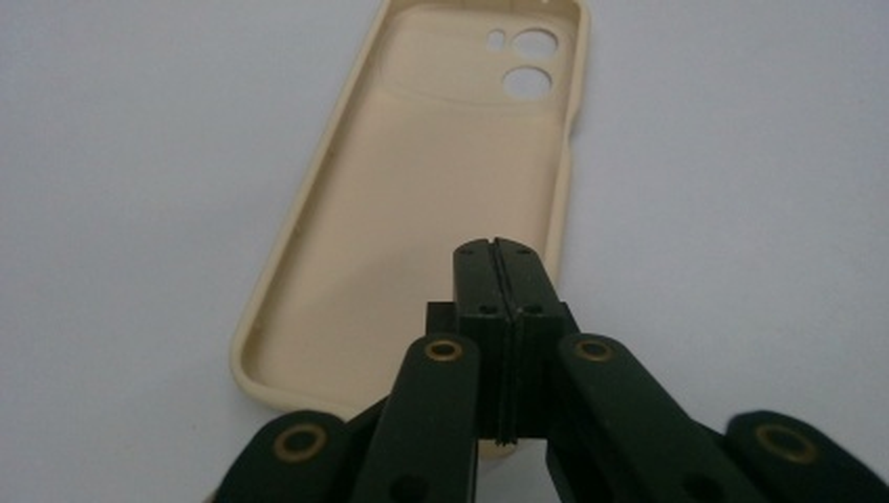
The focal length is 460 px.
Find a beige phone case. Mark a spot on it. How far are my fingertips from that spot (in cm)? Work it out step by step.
Where the fingertips would meet: at (486, 277), depth ≈ 11.2 cm
Beige phone case: at (439, 172), depth ≈ 15.3 cm
Forward = object depth − fingertip depth = 15.3 − 11.2 = 4.1 cm
Right of the fingertips ≈ -1.2 cm
Down from the fingertips ≈ -3.3 cm
Straight-line distance = √(forward² + right² + down²) = √(4.1² + (-1.2)² + (-3.3)²) = 5.4 cm
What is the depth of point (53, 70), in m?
0.18
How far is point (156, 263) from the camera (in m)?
0.14
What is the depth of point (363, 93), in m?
0.17
